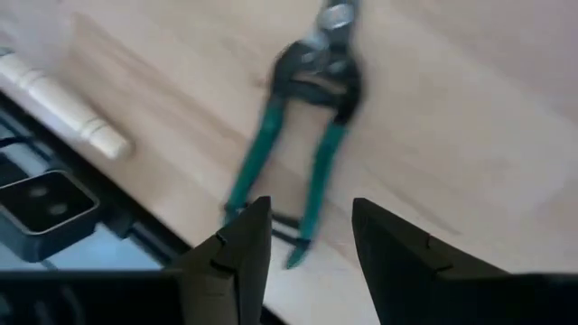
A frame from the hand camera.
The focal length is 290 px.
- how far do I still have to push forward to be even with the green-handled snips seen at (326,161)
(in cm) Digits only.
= 3.8
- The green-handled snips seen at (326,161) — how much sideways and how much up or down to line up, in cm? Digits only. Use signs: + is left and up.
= -0.8, 0.5
